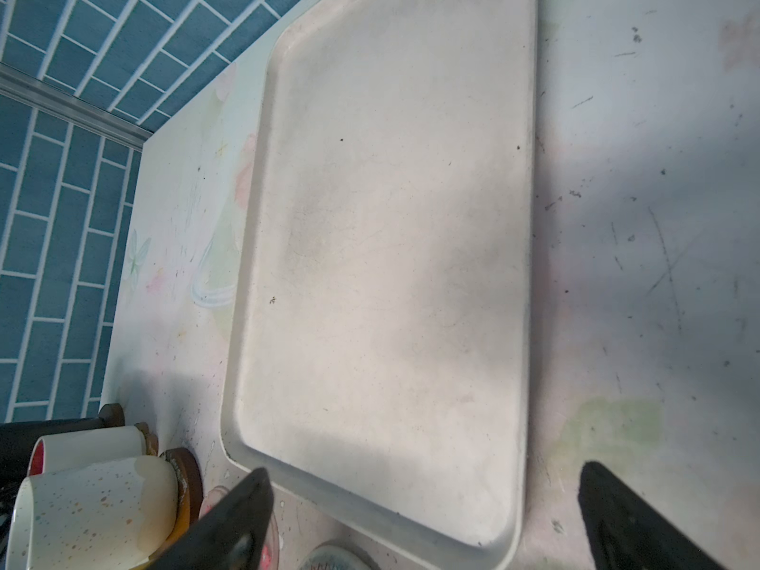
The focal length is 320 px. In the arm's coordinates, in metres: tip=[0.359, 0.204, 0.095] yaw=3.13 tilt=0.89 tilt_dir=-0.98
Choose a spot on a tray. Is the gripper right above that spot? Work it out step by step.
Tray: pixel (374, 404)
Where the gripper would land: (510, 440)
Offset right in the picture ≈ -0.087 m
Offset up in the picture ≈ 0.013 m
Picture right, in the arm's axes = (cos(yaw), sin(yaw)) = (cos(3.13), sin(3.13)) = (-1.000, 0.012)
Picture up, in the arm's axes = (-sin(yaw), cos(yaw)) = (-0.012, -1.000)
Move = offset right * picture right + offset up * picture up = -0.087 * (-1.000, 0.012) + 0.013 * (-0.012, -1.000) = (0.087, -0.014) m
Goal = tip + move = (0.359, 0.204) + (0.087, -0.014) = (0.446, 0.190) m
Length of the move = sqrt(0.087^2 + (-0.014)^2) = 0.088 m
Lined up (within 0.02 m)? 0.088 >= 0.02, so no
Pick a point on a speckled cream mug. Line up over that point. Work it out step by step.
Speckled cream mug: pixel (92, 515)
Where the gripper would land: (510, 440)
Offset right in the picture ≈ -0.324 m
Offset up in the picture ≈ -0.070 m
Picture right, in the arm's axes = (cos(yaw), sin(yaw)) = (cos(3.13), sin(3.13)) = (-1.000, 0.012)
Picture up, in the arm's axes = (-sin(yaw), cos(yaw)) = (-0.012, -1.000)
Move = offset right * picture right + offset up * picture up = -0.324 * (-1.000, 0.012) + (-0.070) * (-0.012, -1.000) = (0.325, 0.066) m
Goal = tip + move = (0.359, 0.204) + (0.325, 0.066) = (0.684, 0.270) m
Length of the move = sqrt(0.325^2 + 0.066^2) = 0.332 m
Already lined up (within 0.02 m)? 0.332 >= 0.02, so no
